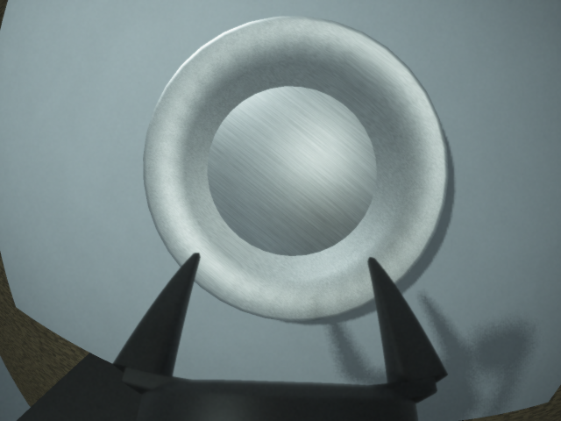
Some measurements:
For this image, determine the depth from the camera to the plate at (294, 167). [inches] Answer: 7.8
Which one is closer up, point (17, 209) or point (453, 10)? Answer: point (453, 10)
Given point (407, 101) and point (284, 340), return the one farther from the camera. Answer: point (284, 340)
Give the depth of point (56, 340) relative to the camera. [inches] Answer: 68.9
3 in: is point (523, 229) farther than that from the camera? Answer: Yes
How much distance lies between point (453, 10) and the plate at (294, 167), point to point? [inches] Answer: 7.3
